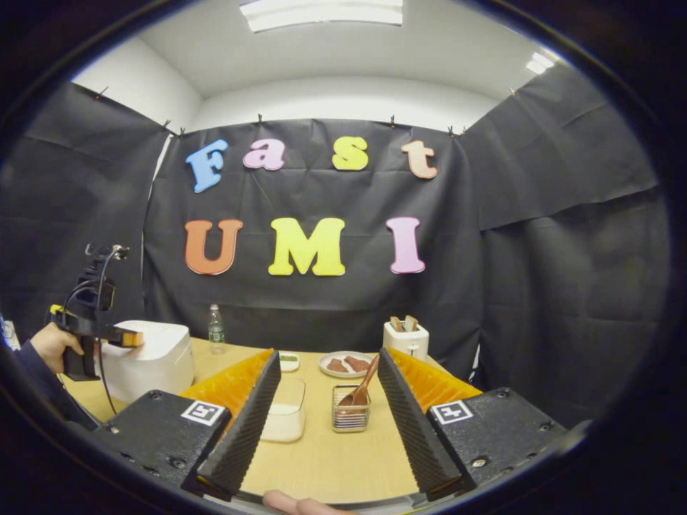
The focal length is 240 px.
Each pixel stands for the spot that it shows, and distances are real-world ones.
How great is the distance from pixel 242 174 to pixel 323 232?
1.830ft

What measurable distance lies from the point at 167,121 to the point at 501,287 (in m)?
2.32

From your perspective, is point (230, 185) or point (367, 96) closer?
point (230, 185)

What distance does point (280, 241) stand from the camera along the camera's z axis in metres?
1.05

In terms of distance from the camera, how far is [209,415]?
0.183 ft

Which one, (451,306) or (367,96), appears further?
(367,96)

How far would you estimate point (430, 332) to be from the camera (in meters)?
1.03

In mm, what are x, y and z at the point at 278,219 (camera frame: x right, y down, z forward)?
(-315, -212, 1061)

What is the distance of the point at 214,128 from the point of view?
99.8 centimetres

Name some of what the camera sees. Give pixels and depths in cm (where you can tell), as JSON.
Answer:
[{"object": "bare desk", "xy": [325, 458]}, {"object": "rice container", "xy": [286, 418], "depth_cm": 34.5}, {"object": "chopstick holder", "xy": [351, 417], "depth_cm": 34.7}, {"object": "rice cooker", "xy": [150, 361], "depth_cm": 26.6}, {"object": "water bottle", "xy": [216, 329]}, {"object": "lit panel", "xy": [322, 14]}]

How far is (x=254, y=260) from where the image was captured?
3.335 feet

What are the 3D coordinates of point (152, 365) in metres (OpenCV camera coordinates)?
(-0.357, 0.232, 0.265)

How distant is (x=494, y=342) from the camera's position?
2.922 feet

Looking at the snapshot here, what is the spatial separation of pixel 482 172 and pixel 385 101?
37.41 inches

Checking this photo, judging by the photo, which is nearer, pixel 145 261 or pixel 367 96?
pixel 145 261

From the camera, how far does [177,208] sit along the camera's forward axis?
3.057 feet

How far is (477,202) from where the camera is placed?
1.12m

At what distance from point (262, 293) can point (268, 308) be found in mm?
85
